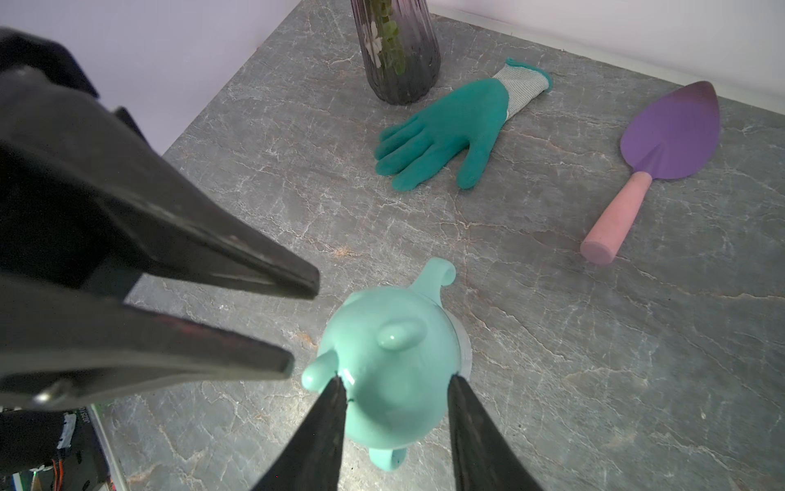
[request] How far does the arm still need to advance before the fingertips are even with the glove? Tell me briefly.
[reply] It's 29.8 centimetres.
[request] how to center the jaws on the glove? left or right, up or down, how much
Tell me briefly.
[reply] Move 7.9 centimetres to the right and 5.7 centimetres up.
